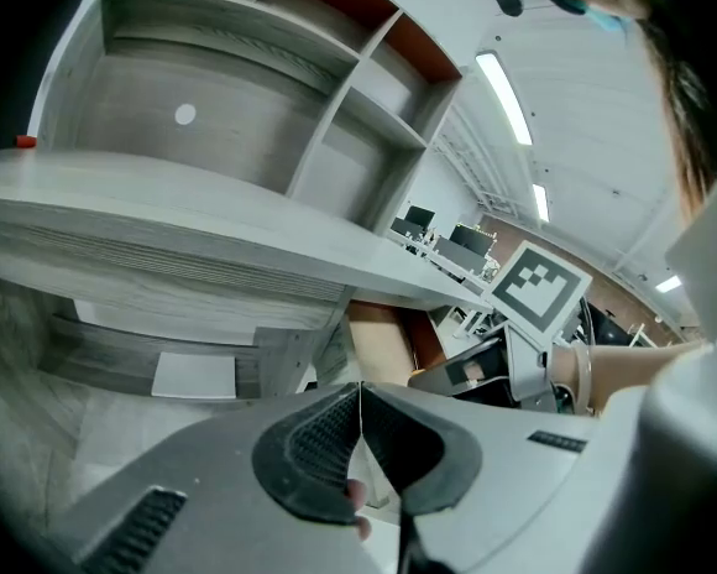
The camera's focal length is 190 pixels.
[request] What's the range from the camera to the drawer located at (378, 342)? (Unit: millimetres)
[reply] approximately 281 millimetres
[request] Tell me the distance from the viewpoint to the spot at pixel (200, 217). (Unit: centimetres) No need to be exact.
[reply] approximately 7 centimetres
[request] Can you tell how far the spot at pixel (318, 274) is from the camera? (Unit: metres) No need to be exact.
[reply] approximately 0.10 metres
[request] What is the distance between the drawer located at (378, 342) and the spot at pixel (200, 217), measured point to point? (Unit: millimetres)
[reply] approximately 264 millimetres
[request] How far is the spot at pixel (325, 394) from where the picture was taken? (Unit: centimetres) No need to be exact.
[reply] approximately 9 centimetres
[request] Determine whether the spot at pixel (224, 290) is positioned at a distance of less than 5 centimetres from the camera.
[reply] no
